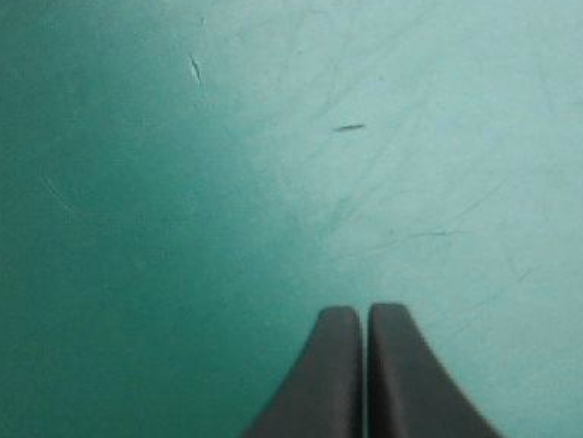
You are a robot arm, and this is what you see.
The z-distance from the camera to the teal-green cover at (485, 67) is 20.9cm.
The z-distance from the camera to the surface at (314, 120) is 21.0cm.
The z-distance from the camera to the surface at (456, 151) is 20.5cm.
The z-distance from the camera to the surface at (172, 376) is 20.4cm.
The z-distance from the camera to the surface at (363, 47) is 21.3cm.
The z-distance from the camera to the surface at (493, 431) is 8.1cm.
